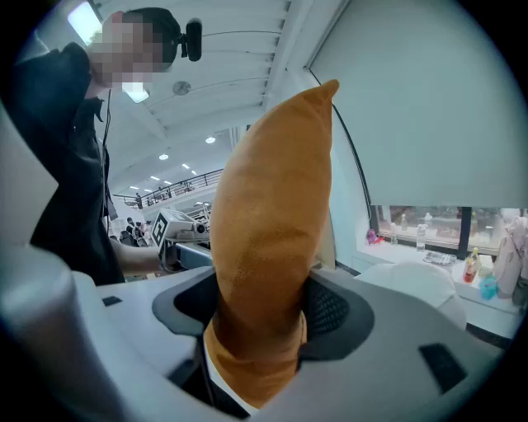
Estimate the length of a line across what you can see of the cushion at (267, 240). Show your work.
Physical span ≈ 8.4 cm
Endpoints: (210, 231), (317, 249)
Apparent span = √((317 − 210)² + (249 − 231)²) = 109 px
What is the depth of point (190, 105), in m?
1.48
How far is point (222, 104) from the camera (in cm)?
170.8
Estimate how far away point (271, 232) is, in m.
0.08
